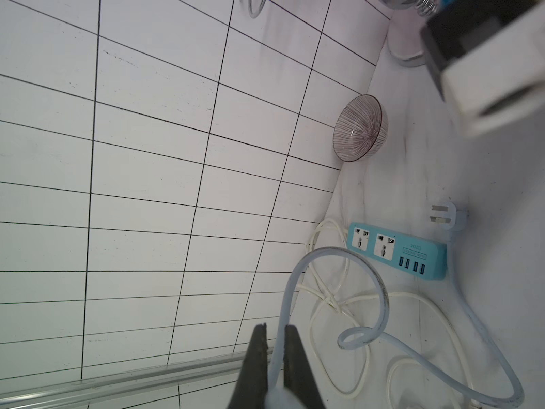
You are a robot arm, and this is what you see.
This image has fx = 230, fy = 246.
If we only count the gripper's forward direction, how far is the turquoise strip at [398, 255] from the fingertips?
207 millimetres
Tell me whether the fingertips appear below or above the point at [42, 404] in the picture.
above
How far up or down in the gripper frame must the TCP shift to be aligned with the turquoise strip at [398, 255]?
125 millimetres down
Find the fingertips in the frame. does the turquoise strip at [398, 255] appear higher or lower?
higher
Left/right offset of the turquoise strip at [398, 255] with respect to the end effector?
183 millimetres right
